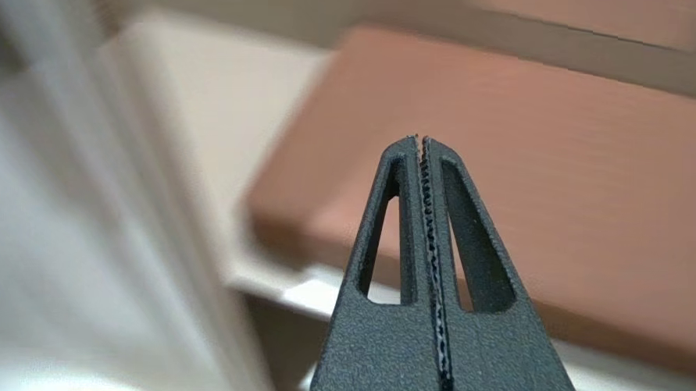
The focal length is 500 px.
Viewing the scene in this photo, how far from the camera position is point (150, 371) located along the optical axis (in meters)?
0.830

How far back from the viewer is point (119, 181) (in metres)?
0.370

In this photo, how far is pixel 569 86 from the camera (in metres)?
0.778

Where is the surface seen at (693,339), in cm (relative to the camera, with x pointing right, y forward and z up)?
(37.9, 53.9, -15.8)

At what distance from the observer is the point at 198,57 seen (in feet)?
3.131

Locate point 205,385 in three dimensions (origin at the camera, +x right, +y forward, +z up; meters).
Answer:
(-0.215, 0.779, -0.286)

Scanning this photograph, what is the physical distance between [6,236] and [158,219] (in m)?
0.255

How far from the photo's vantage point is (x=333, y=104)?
74.6cm

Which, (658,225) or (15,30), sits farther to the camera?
(658,225)

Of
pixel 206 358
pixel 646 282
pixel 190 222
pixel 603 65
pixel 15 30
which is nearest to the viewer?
pixel 15 30

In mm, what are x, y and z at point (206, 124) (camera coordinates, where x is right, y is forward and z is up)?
(-237, 853, 120)

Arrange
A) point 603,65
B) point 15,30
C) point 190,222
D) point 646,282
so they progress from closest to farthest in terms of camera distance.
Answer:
point 15,30 < point 190,222 < point 646,282 < point 603,65

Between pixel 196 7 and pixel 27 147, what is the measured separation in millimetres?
717

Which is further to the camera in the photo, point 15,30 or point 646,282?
point 646,282

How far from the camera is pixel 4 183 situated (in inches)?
17.36

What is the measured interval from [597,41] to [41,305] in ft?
3.015

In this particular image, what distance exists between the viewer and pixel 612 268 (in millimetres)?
585

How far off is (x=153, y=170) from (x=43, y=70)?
99 millimetres

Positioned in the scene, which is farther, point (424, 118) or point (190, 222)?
point (424, 118)

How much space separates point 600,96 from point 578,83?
0.132 feet

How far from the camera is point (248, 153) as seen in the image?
81.4 centimetres

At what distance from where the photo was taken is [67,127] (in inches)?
13.23

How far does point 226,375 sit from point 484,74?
0.589 m
